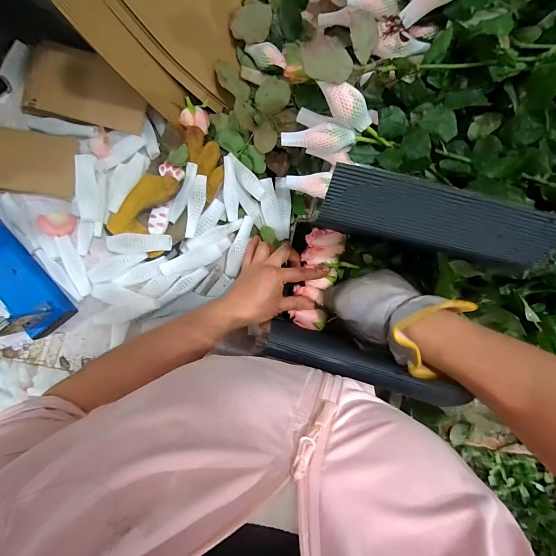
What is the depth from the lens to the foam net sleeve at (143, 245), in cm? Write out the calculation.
Edge pixels: (106, 244), (172, 242)
True span across the view ≈ 9.6 cm
Span in the image = sqrt((172 - 106)^2 + (244 - 242)^2) = 66 px
Focal length ≈ 320 px
Depth = focal length * true span / span in the image = 320 * 9.6 / 66 = 46.5 cm
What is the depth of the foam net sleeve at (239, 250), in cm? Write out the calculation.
Edge pixels: (249, 215), (228, 276)
True span across the view ≈ 9.4 cm
Span in the image = sqrt((249 - 228)^2 + (276 - 215)^2) = 65 px
Depth = focal length * true span / span in the image = 320 * 9.4 / 65 = 46.3 cm
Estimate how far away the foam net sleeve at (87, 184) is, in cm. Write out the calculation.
Edge pixels: (83, 154), (93, 222)
True span across the view ≈ 9.7 cm
Span in the image = sqrt((93 - 83)^2 + (222 - 154)^2) = 69 px
Depth = focal length * true span / span in the image = 320 * 9.7 / 69 = 45.0 cm
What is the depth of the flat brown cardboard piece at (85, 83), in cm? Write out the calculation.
Edge pixels: (26, 76), (146, 102)
True span across the view ≈ 16.8 cm
Span in the image = sqrt((146 - 26)^2 + (102 - 76)^2) = 123 px
Depth = focal length * true span / span in the image = 320 * 16.8 / 123 = 43.7 cm
